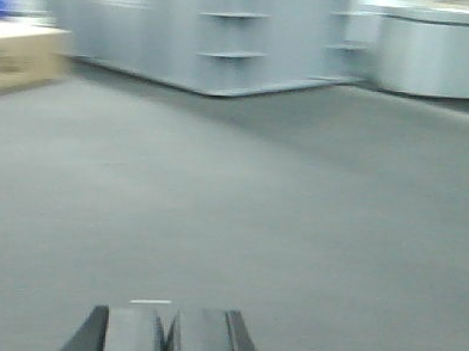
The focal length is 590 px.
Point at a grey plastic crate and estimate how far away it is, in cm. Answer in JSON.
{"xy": [230, 31], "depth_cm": 89.4}
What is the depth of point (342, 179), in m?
0.623
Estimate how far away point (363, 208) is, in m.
0.551
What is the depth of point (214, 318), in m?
0.113
